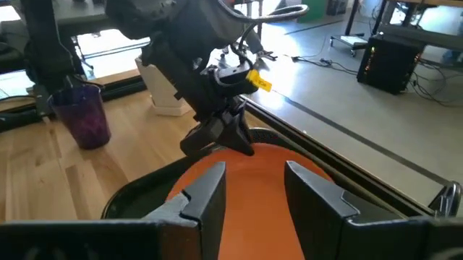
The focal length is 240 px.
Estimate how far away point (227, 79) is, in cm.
31.6
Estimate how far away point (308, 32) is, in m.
4.383
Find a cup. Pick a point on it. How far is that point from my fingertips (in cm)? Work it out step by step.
Where the fingertips would meet: pixel (258, 171), depth ≈ 10.9 cm
Cup: pixel (82, 121), depth ≈ 45.4 cm
Forward = object depth - fingertip depth = 45.4 - 10.9 = 34.5 cm
Right of the fingertips ≈ -30.8 cm
Down from the fingertips ≈ -3.7 cm
Distance = sqrt(forward^2 + right^2 + down^2) = sqrt(34.5^2 + (-30.8)^2 + (-3.7)^2) = 46.4 cm
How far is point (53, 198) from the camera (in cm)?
39.3
